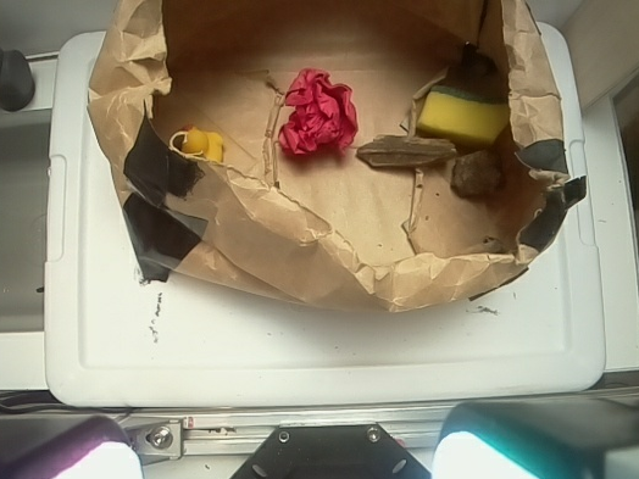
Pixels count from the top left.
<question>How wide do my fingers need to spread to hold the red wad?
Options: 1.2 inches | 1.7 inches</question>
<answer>1.7 inches</answer>
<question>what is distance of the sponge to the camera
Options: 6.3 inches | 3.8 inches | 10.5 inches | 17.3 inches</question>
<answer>10.5 inches</answer>
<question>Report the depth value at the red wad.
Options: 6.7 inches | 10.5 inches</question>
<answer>10.5 inches</answer>
